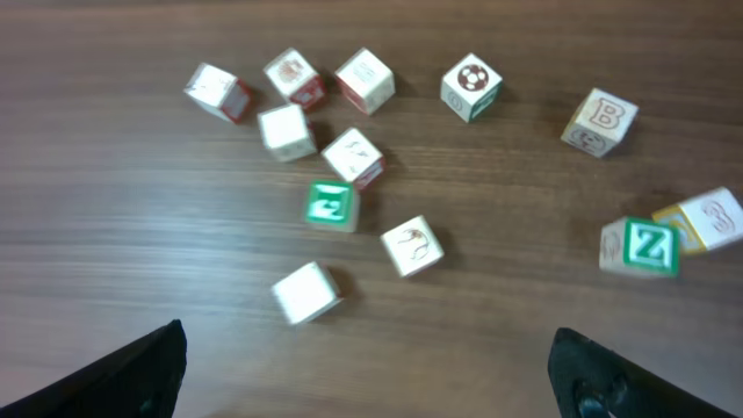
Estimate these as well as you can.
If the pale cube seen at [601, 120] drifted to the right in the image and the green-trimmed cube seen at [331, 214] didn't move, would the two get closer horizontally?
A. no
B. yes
A. no
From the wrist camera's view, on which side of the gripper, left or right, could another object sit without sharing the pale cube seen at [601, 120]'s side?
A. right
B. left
B. left
